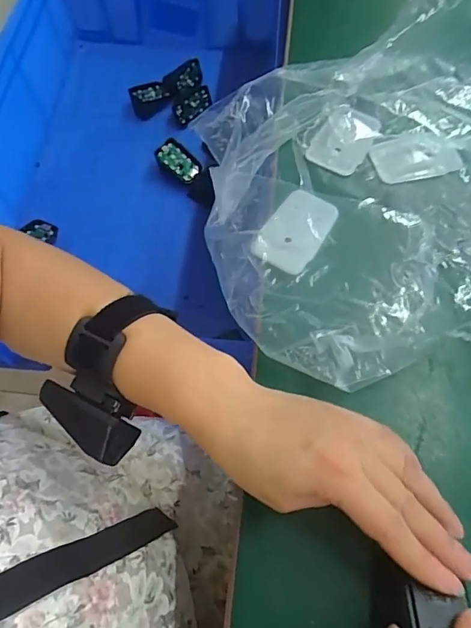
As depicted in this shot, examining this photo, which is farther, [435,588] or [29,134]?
[29,134]

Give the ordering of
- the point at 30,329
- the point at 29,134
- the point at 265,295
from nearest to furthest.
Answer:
1. the point at 30,329
2. the point at 265,295
3. the point at 29,134

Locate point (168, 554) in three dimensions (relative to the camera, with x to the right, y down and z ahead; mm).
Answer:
(-53, 191, 351)

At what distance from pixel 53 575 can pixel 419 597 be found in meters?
0.208

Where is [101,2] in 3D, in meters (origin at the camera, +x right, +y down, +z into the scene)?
(-0.214, -0.498, 0.705)

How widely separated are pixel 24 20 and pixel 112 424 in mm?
639

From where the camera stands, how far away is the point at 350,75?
33.4cm

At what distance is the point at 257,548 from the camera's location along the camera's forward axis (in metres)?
0.269

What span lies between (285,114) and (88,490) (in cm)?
33.4

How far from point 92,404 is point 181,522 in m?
0.171

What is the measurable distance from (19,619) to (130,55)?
2.724 feet

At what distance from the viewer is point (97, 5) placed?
0.710 metres

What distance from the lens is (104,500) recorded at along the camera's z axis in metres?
0.342

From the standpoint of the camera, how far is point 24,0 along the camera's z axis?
62.5cm

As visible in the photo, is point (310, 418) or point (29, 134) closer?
point (310, 418)

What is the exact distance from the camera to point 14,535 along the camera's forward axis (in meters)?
0.277

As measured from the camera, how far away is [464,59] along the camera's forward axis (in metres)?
0.376

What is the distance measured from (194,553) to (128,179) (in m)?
0.516

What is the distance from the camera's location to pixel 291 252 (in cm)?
32.9

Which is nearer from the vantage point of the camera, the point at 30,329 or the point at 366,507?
the point at 366,507

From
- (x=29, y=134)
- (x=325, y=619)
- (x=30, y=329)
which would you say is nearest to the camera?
(x=325, y=619)

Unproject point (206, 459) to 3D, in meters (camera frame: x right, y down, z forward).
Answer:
(-0.027, 0.136, 0.411)

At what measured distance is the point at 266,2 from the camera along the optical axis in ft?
2.216
